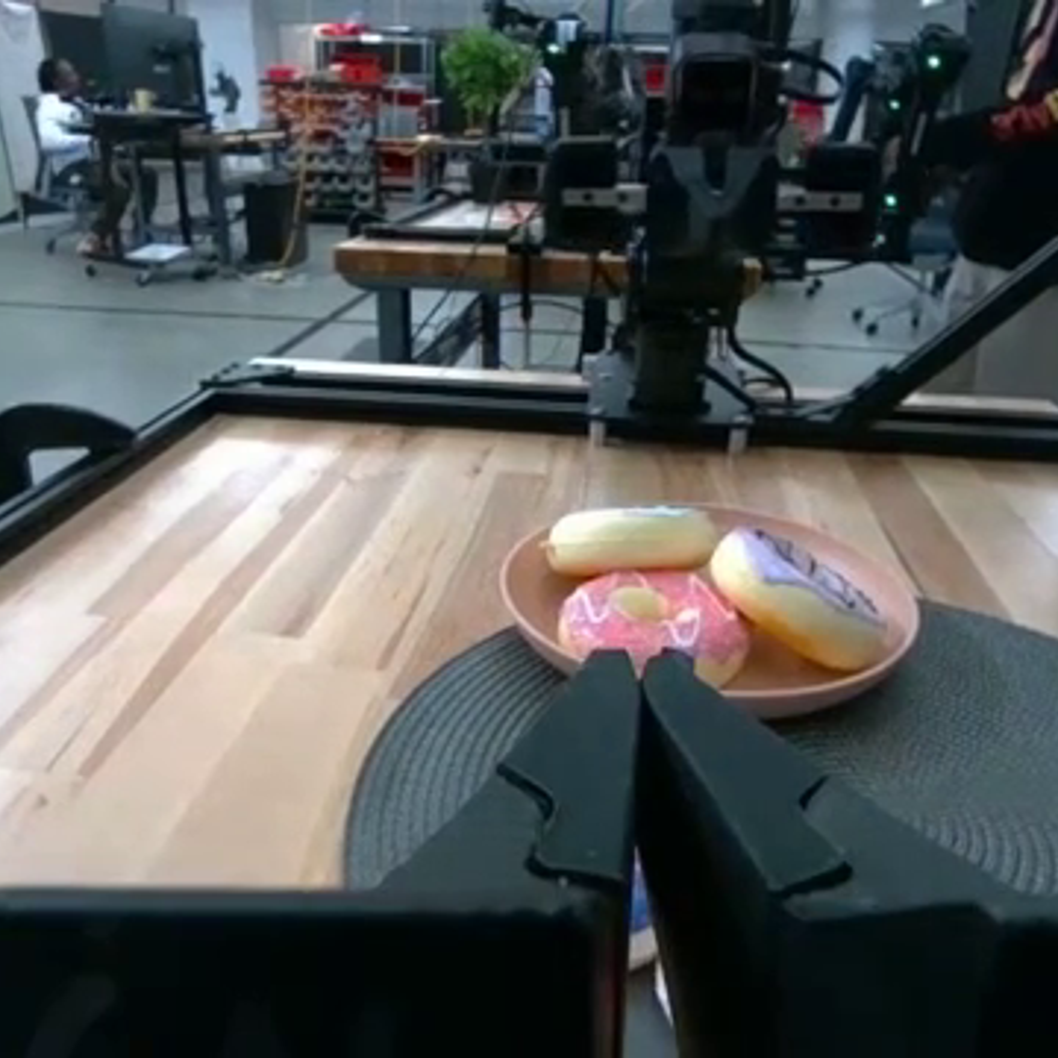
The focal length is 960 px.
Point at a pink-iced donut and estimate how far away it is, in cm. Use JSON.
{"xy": [653, 612], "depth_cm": 40.4}
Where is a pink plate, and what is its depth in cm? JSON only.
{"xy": [783, 689], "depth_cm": 39.7}
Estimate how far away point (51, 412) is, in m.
0.620
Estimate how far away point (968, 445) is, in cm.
72.2
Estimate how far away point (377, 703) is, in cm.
40.2
